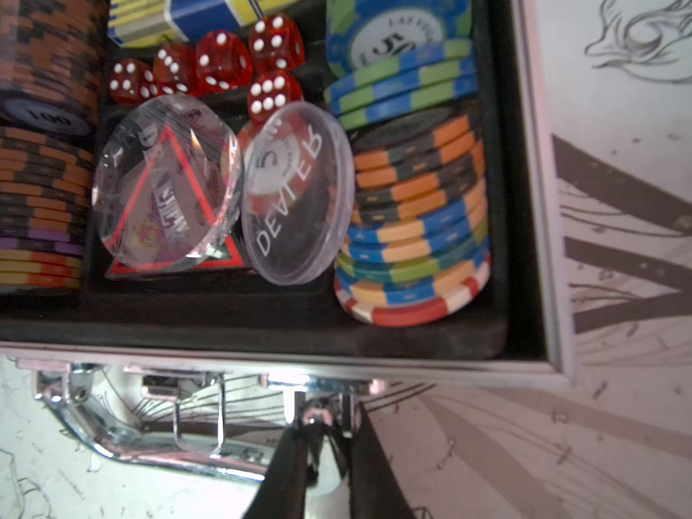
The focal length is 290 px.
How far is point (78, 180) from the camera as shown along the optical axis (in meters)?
0.108

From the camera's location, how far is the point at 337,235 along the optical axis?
0.076 meters

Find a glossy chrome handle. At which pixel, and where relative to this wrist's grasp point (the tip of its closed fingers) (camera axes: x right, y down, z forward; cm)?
[189,459], offset (-5.4, 2.2, 1.3)

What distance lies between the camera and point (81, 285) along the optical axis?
106mm

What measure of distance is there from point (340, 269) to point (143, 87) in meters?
0.111

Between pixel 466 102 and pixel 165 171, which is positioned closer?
pixel 466 102

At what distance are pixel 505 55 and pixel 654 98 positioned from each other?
0.057m

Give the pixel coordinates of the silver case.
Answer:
[547, 224]

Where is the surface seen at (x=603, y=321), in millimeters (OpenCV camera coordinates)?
(75, 17, 90)

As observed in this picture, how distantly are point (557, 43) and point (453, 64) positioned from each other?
62mm

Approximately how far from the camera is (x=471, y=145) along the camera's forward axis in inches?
2.81

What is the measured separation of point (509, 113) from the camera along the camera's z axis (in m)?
0.075

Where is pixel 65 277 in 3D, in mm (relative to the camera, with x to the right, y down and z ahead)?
(-107, 6, 104)

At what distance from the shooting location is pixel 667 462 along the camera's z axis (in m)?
0.084

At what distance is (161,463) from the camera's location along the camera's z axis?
11.0cm

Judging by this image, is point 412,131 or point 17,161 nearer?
point 412,131

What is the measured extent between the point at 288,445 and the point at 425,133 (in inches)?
3.15

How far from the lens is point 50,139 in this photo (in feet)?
0.336

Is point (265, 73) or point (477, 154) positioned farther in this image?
point (265, 73)
